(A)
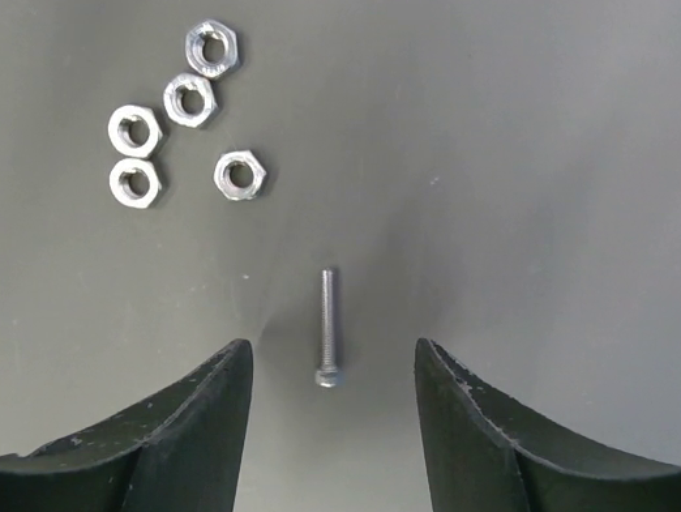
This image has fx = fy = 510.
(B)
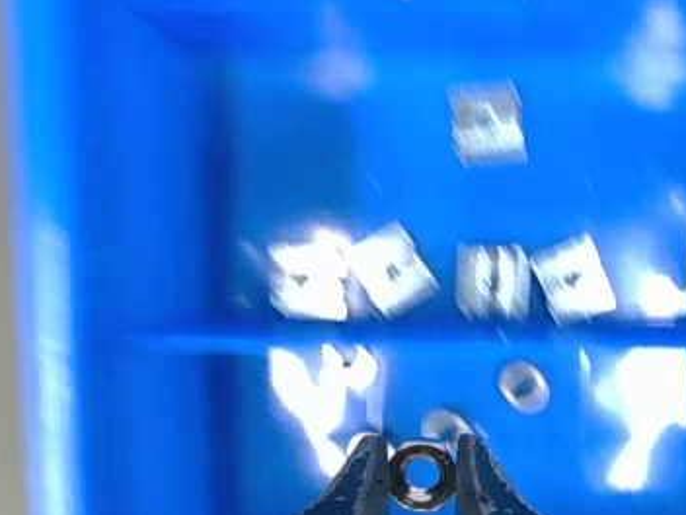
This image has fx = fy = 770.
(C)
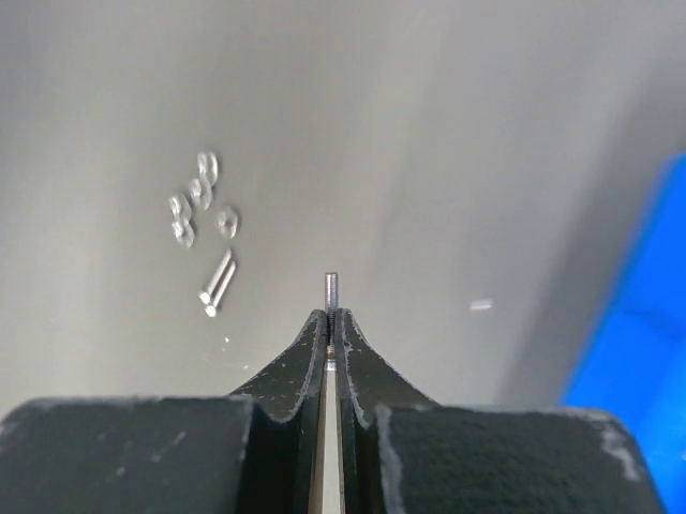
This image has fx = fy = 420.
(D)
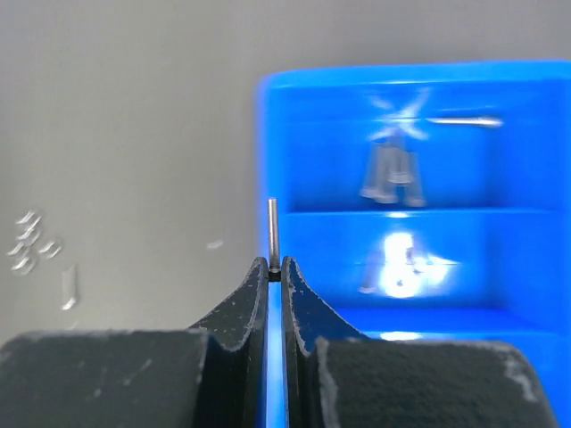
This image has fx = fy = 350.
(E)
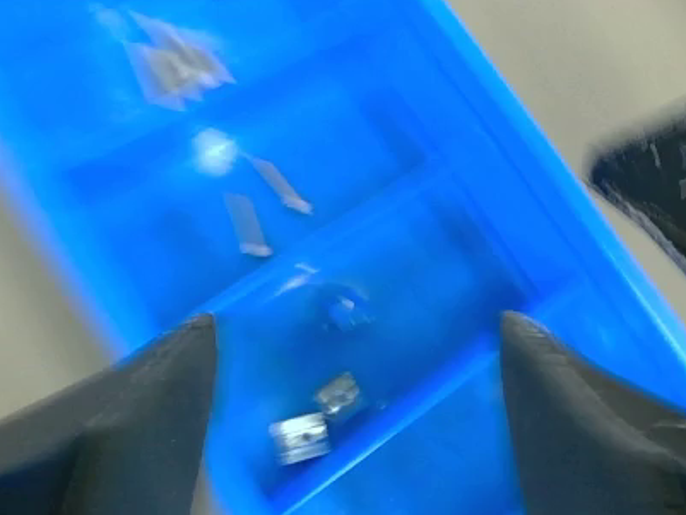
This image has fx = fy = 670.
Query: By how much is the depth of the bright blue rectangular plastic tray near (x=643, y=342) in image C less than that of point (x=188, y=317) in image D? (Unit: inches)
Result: 5.2
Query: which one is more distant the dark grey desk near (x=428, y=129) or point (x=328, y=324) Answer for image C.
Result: dark grey desk near (x=428, y=129)
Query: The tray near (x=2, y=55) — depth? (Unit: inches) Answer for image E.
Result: 12.5
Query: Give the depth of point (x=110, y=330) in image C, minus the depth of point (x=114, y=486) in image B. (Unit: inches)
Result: 3.8
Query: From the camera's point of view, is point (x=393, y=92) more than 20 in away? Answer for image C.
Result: no
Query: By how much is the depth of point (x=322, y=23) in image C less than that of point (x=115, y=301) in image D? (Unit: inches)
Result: 3.3
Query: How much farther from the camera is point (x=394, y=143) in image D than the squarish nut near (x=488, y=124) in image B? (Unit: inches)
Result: 2.4
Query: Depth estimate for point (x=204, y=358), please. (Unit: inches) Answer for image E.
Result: 5.4
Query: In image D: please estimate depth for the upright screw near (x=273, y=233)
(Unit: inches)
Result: 6.1
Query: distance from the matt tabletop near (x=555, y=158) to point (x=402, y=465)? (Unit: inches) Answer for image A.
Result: 4.2
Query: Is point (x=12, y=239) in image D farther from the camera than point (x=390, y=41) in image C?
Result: yes
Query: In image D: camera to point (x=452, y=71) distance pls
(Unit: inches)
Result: 8.6
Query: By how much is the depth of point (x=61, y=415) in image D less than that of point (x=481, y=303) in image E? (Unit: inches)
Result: 12.9
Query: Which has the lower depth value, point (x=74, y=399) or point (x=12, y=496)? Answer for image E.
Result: point (x=12, y=496)
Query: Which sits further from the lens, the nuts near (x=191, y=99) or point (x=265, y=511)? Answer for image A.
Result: point (x=265, y=511)
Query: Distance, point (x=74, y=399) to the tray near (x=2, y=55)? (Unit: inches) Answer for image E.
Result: 11.0
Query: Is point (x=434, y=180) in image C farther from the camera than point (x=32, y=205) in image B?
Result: yes
